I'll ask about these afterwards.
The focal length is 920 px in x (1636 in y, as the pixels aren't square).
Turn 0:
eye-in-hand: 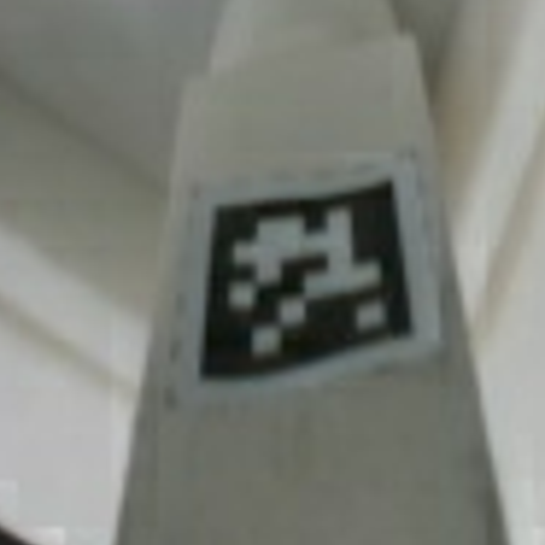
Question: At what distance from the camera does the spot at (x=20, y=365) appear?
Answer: 5.5 inches

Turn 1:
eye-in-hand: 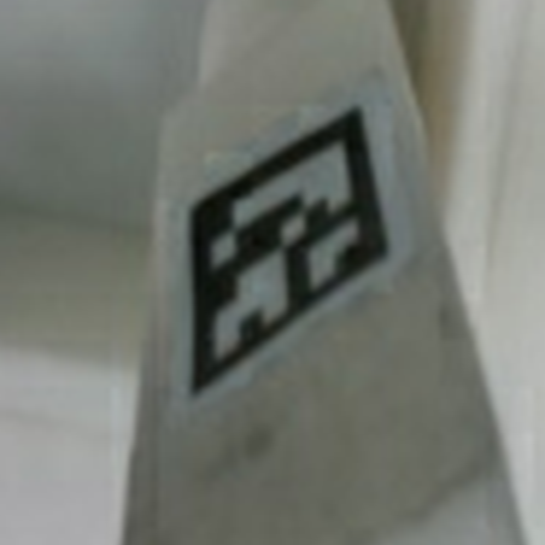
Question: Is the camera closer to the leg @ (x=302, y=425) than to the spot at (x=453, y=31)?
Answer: yes

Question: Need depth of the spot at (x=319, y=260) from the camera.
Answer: 3.6 inches

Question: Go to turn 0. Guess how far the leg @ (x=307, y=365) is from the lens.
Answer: 3.4 inches

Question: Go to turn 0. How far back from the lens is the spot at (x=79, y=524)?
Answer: 5.8 inches

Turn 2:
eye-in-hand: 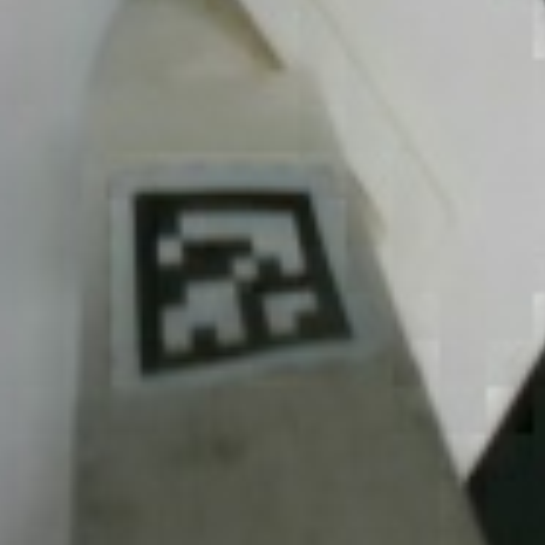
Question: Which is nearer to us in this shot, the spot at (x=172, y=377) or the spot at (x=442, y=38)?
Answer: the spot at (x=172, y=377)

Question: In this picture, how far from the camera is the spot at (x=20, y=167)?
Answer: 5.9 inches

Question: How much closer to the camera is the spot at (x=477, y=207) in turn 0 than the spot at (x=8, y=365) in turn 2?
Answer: 1.0 inches

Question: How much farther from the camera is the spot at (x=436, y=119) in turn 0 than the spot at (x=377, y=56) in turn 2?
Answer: 1.0 inches

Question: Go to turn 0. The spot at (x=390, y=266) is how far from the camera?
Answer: 3.7 inches

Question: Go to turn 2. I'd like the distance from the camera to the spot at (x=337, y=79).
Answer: 5.0 inches

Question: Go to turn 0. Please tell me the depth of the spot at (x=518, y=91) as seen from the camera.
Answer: 5.0 inches

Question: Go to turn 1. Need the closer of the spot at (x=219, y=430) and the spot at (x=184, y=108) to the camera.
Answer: the spot at (x=219, y=430)

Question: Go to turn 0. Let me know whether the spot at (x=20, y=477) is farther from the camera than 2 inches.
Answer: yes

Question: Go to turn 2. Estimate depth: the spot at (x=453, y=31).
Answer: 5.0 inches

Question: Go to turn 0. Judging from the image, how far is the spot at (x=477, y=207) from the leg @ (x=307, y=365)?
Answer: 2.1 inches

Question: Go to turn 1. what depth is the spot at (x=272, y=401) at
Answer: 3.3 inches

